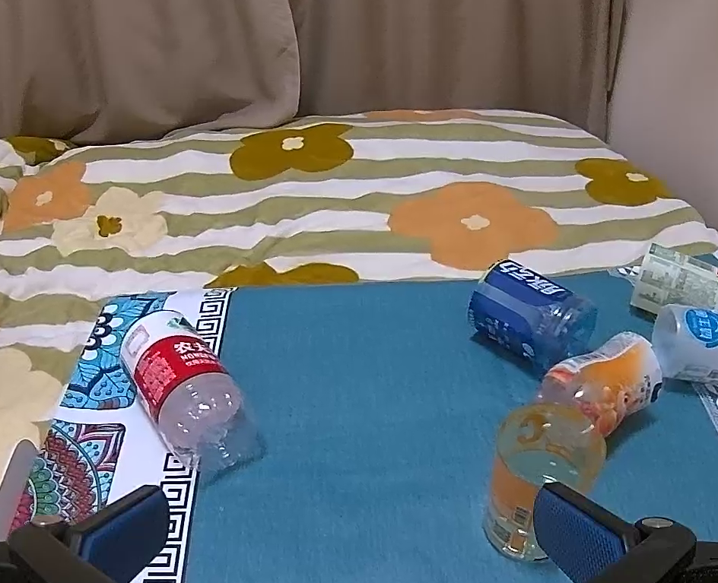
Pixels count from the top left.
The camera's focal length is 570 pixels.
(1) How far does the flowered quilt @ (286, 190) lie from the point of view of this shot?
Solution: 107.8 centimeters
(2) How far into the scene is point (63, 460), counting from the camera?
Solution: 36.4 centimeters
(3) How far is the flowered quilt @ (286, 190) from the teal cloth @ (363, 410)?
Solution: 74.3 centimeters
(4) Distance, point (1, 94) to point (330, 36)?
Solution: 92.6 centimeters
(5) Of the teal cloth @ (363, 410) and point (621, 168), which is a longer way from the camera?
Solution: Point (621, 168)
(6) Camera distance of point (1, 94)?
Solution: 129.3 centimeters
